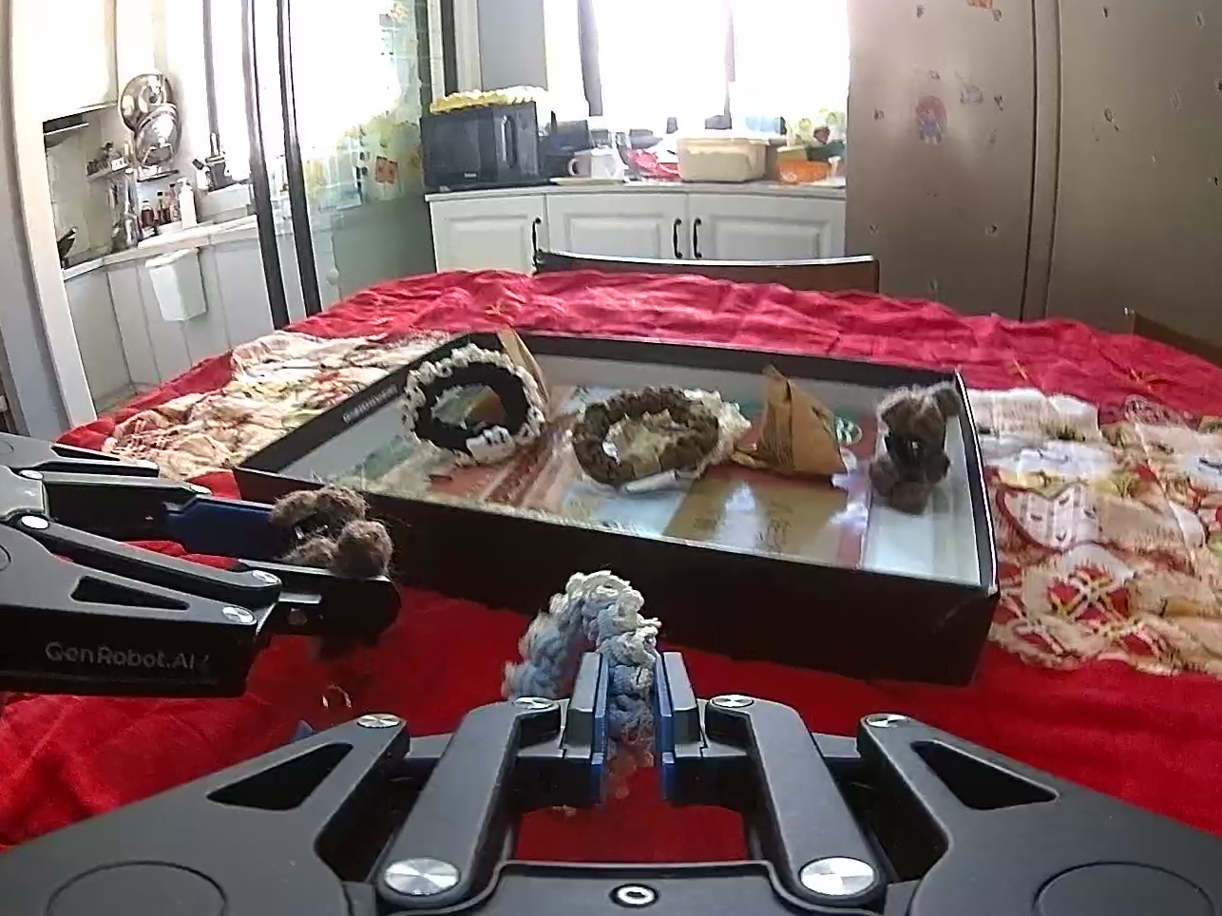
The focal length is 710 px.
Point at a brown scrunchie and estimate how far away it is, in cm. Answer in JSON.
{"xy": [696, 438], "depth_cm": 32.4}
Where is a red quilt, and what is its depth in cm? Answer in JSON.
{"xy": [1177, 742], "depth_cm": 17.4}
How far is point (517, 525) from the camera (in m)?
0.245
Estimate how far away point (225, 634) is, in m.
0.133
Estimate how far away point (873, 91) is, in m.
1.212
